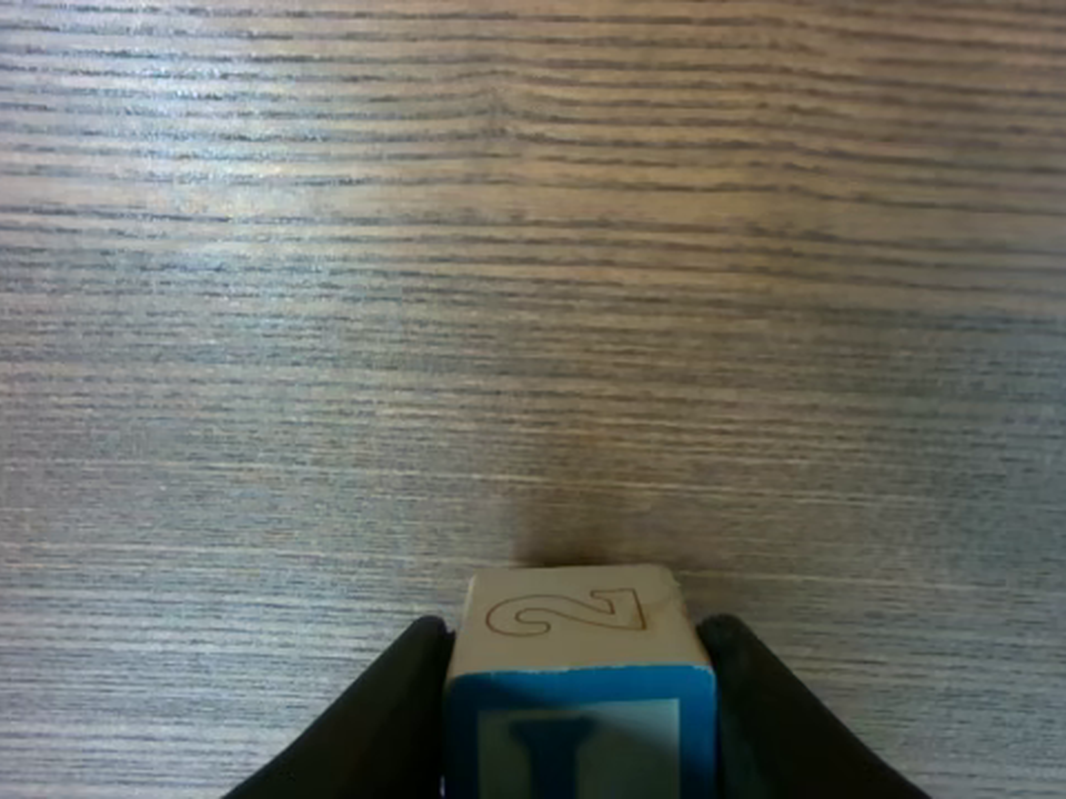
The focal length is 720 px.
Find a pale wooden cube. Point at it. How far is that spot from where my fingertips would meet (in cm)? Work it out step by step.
Where the fingertips would meet: pixel (574, 656), depth ≈ 9.5 cm
Pale wooden cube: pixel (582, 689), depth ≈ 7.8 cm
Forward = object depth - fingertip depth = 7.8 - 9.5 = -1.7 cm
Right of the fingertips ≈ 0.1 cm
Down from the fingertips ≈ -0.2 cm
Distance = √(forward² + right² + down²) = √((-1.7)² + 0.1² + (-0.2)²) = 1.7 cm
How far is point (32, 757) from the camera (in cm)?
13.1
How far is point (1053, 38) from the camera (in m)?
0.104
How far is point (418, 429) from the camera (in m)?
0.117
